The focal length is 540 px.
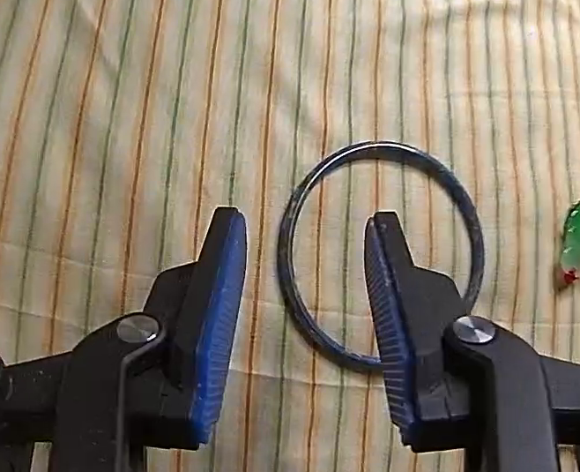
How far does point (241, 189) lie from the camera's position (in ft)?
0.509

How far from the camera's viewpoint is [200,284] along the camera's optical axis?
3.57 inches

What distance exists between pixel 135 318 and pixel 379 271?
0.148 ft

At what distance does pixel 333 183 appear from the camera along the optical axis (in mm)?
164

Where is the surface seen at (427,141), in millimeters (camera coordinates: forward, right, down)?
(175, 46, -30)

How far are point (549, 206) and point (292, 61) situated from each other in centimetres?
11.0

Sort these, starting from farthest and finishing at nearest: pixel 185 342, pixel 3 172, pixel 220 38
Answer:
pixel 220 38 > pixel 3 172 > pixel 185 342

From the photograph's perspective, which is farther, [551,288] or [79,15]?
[551,288]

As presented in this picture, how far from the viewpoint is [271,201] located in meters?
0.158

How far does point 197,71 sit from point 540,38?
5.50 inches

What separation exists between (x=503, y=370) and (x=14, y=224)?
12.3cm

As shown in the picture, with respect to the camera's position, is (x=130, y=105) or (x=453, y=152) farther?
(x=453, y=152)

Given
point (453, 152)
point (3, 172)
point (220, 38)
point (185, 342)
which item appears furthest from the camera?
point (453, 152)

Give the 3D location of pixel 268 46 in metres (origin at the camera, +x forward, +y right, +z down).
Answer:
(0.161, -0.007, -0.058)

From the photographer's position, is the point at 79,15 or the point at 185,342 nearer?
the point at 185,342

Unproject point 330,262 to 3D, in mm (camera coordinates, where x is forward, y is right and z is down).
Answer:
(162, 12, 8)

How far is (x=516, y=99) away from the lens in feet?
0.617

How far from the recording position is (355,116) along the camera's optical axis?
0.168 m

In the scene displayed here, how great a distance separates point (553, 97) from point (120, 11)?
165mm

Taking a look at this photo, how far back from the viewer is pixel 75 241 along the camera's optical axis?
0.459ft

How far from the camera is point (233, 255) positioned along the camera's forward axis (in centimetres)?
10.4

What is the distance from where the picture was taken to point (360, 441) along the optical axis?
16.0 cm

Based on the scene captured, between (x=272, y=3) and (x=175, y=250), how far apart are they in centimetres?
8.4
